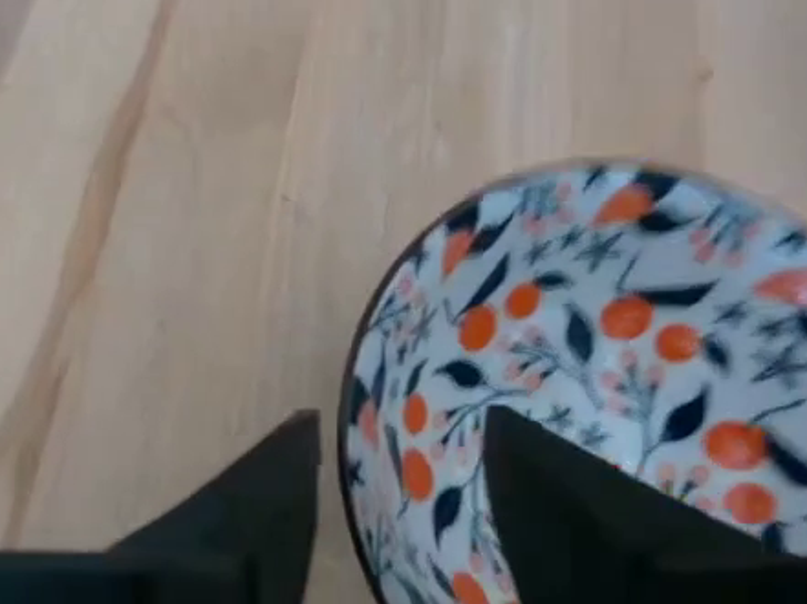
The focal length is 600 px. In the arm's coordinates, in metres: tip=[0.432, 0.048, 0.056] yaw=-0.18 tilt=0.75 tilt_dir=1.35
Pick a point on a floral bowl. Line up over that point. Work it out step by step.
Floral bowl: at (762, 343)
Where the gripper would land: (371, 474)
Error right in the image: about 0.090 m
Error up in the image: about 0.026 m
Image right, in the arm's axes = (cos(yaw), sin(yaw)) = (cos(-0.18), sin(-0.18)) = (0.984, -0.179)
Image up, in the arm's axes = (-sin(yaw), cos(yaw)) = (0.179, 0.984)
Move = error right * image right + error up * image up = 0.090 * (0.984, -0.179) + 0.026 * (0.179, 0.984) = (0.093, 0.009) m
New position = tip + move = (0.432, 0.048) + (0.093, 0.009) = (0.525, 0.057) m
Length of the move = sqrt(0.093^2 + 0.009^2) = 0.093 m
Lined up to begin with (within 0.02 m)? 0.093 >= 0.02, so no
